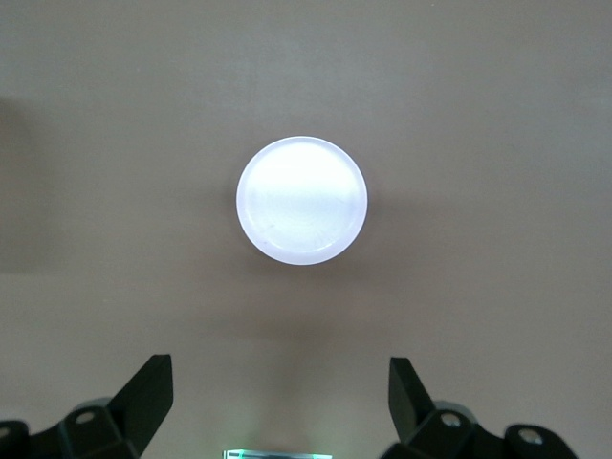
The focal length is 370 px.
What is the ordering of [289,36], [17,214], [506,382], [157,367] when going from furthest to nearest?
[506,382] → [17,214] → [289,36] → [157,367]

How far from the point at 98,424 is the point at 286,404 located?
0.568 metres

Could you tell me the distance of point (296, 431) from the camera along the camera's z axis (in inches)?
24.89

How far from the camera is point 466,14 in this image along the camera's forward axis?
1.567 feet

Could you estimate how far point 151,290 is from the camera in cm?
56.8

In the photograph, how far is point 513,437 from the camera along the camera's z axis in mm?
96

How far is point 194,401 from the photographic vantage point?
0.617 meters

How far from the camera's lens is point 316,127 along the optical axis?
0.511 m

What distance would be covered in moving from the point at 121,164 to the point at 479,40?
517 mm

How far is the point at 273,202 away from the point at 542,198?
39.2 cm

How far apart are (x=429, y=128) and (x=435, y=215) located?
12.5 centimetres

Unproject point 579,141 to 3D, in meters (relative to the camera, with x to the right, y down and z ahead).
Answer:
(0.382, -0.127, 0.517)

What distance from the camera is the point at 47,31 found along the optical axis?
1.570 feet

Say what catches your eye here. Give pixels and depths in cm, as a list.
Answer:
- pale disc (301, 200): 52.9 cm

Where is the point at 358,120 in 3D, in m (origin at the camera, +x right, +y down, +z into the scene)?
(0.068, -0.152, 0.509)

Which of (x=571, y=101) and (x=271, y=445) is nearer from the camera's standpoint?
(x=571, y=101)

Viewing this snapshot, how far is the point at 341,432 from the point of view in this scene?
0.633 meters

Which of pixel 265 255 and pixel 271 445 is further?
pixel 271 445
